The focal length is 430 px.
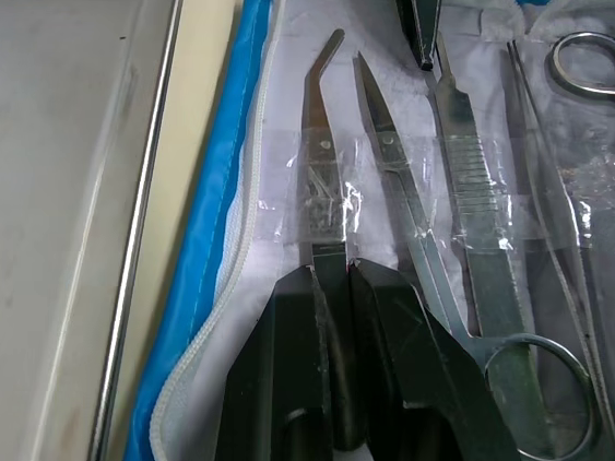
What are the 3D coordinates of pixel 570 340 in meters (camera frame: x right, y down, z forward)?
(0.057, 0.024, 0.094)

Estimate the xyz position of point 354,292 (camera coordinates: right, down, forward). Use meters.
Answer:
(0.010, 0.013, 0.091)

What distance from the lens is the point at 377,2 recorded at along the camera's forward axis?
0.465 feet

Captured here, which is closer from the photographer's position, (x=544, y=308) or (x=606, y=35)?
(x=544, y=308)

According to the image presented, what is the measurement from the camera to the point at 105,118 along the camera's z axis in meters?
0.132

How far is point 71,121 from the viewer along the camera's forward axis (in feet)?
0.442

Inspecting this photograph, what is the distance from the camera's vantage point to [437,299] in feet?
0.324

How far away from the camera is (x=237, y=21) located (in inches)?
5.81

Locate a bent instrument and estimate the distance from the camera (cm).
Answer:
(320,169), 11.4 cm

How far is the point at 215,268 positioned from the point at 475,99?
8.7 cm

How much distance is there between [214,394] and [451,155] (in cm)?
8.4

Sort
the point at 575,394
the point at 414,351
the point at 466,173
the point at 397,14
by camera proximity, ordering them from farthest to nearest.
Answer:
1. the point at 397,14
2. the point at 466,173
3. the point at 575,394
4. the point at 414,351

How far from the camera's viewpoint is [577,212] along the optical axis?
0.347ft

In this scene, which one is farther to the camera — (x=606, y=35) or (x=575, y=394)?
(x=606, y=35)

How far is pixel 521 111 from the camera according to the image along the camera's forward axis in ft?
0.402

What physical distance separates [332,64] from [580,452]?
11.4 cm

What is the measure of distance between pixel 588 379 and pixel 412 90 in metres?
0.085

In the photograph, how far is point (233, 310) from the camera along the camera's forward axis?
0.311 feet
